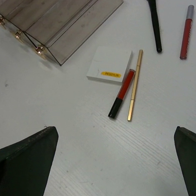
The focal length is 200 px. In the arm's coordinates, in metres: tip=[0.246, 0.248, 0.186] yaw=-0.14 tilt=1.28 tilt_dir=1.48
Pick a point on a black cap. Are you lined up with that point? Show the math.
Black cap: at (115, 108)
Going straight down, the gripper lands at: (136, 163)
Gap right in the picture ≈ -0.032 m
Gap up in the picture ≈ 0.094 m
Picture right, in the arm's axes = (cos(yaw), sin(yaw)) = (cos(-0.14), sin(-0.14)) = (0.990, -0.140)
Picture up, in the arm's axes = (-sin(yaw), cos(yaw)) = (0.140, 0.990)
Move = gap right × picture right + gap up × picture up = -0.032 × (0.990, -0.140) + 0.094 × (0.140, 0.990) = (-0.019, 0.098) m
New position = tip + move = (0.246, 0.248) + (-0.019, 0.098) = (0.227, 0.346) m
Length of the move = √((-0.019)² + 0.098²) = 0.100 m
Lined up (within 0.02 m)? 0.100 ≥ 0.02, so no
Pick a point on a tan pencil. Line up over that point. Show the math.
Tan pencil: at (134, 84)
Going straight down, the gripper lands at: (136, 163)
Gap right in the picture ≈ 0.003 m
Gap up in the picture ≈ 0.141 m
Picture right, in the arm's axes = (cos(yaw), sin(yaw)) = (cos(-0.14), sin(-0.14)) = (0.990, -0.140)
Picture up, in the arm's axes = (-sin(yaw), cos(yaw)) = (0.140, 0.990)
Move = gap right × picture right + gap up × picture up = 0.003 × (0.990, -0.140) + 0.141 × (0.140, 0.990) = (0.023, 0.139) m
New position = tip + move = (0.246, 0.248) + (0.023, 0.139) = (0.269, 0.387) m
Length of the move = √(0.023² + 0.139²) = 0.141 m
Already lined up (within 0.02 m)? 0.141 ≥ 0.02, so no
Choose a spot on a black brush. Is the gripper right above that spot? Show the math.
Black brush: at (152, 14)
Going straight down, the gripper lands at: (136, 163)
Gap right in the picture ≈ 0.049 m
Gap up in the picture ≈ 0.303 m
Picture right, in the arm's axes = (cos(yaw), sin(yaw)) = (cos(-0.14), sin(-0.14)) = (0.990, -0.140)
Picture up, in the arm's axes = (-sin(yaw), cos(yaw)) = (0.140, 0.990)
Move = gap right × picture right + gap up × picture up = 0.049 × (0.990, -0.140) + 0.303 × (0.140, 0.990) = (0.091, 0.293) m
New position = tip + move = (0.246, 0.248) + (0.091, 0.293) = (0.337, 0.541) m
Length of the move = √(0.091² + 0.293²) = 0.307 m
Lined up (within 0.02 m)? 0.307 ≥ 0.02, so no
